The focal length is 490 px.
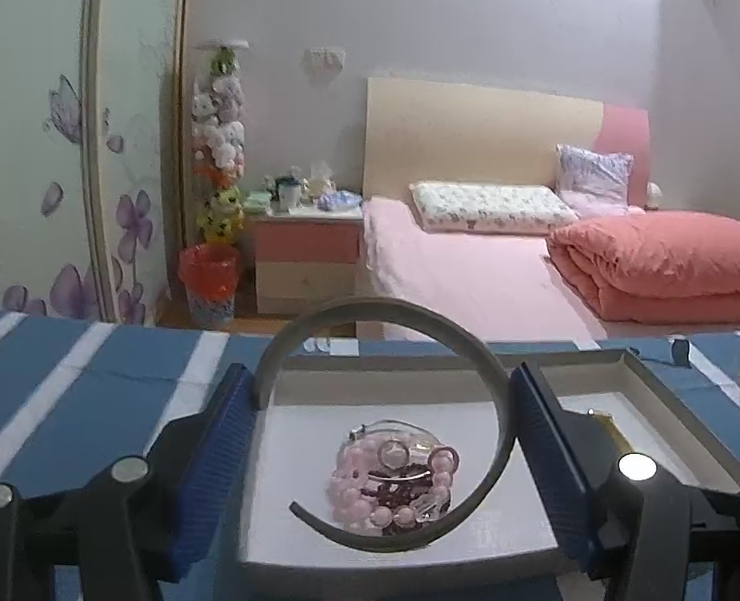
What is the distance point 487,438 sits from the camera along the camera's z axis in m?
0.360

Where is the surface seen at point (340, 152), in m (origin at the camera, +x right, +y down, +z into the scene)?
(-0.139, -0.683, 2.203)

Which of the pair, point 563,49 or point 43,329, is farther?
point 563,49

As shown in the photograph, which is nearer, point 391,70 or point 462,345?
point 462,345

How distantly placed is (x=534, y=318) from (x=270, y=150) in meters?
1.489

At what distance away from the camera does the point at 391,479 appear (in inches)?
12.10

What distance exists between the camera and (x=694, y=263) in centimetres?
114.2

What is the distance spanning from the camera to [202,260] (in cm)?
196.8

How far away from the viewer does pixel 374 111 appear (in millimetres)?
2084

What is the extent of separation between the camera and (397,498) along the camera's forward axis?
29.1cm

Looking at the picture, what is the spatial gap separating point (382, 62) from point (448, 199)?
0.721m

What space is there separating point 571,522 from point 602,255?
1351mm

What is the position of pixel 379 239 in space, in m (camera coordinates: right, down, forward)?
(0.034, -0.219, 1.761)

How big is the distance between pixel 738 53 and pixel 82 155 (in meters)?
3.355

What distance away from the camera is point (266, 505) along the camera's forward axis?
0.286 m

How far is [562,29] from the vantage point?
201.1 centimetres

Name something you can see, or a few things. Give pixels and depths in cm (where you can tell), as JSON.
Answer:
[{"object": "grey headband", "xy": [387, 326]}, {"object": "bracelets", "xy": [395, 486]}, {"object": "white tray", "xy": [387, 566]}, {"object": "cloth", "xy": [11, 410], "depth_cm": 32.7}]

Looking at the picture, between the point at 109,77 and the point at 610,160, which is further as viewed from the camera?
the point at 610,160
